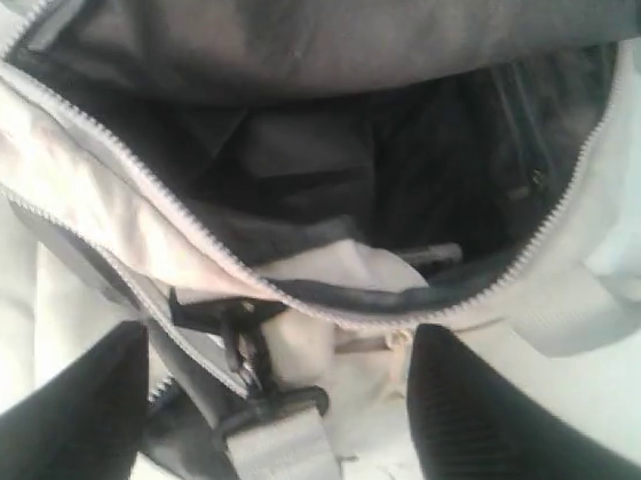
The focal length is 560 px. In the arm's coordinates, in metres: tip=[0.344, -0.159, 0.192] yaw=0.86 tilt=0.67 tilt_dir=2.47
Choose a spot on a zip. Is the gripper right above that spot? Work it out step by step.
Zip: at (168, 204)
Spot straight below the gripper: (287, 370)
Gap right in the image ~ -0.039 m
Gap up in the image ~ 0.052 m
Image right, in the arm's axes = (cos(yaw), sin(yaw)) = (cos(0.86), sin(0.86)) = (0.652, 0.758)
Image up, in the arm's axes = (-sin(yaw), cos(yaw)) = (-0.758, 0.652)
Move = gap right * image right + gap up * image up = -0.039 * (0.652, 0.758) + 0.052 * (-0.758, 0.652) = (-0.065, 0.004) m
New position = tip + move = (0.344, -0.159) + (-0.065, 0.004) = (0.279, -0.155) m
Distance to move = sqrt((-0.065)**2 + 0.004**2) = 0.065 m
Lined up (within 0.02 m)? 0.065 >= 0.02, so no
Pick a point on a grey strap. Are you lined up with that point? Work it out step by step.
Grey strap: at (283, 460)
Spot straight below the gripper: (287, 370)
Gap right in the image ~ -0.002 m
Gap up in the image ~ -0.035 m
Image right, in the arm's axes = (cos(yaw), sin(yaw)) = (cos(0.86), sin(0.86)) = (0.652, 0.758)
Image up, in the arm's axes = (-sin(yaw), cos(yaw)) = (-0.758, 0.652)
Move = gap right * image right + gap up * image up = -0.002 * (0.652, 0.758) + (-0.035) * (-0.758, 0.652) = (0.025, -0.024) m
New position = tip + move = (0.344, -0.159) + (0.025, -0.024) = (0.369, -0.183) m
Distance to move = sqrt(0.025**2 + (-0.024)**2) = 0.035 m
Lined up (within 0.02 m)? 0.035 >= 0.02, so no
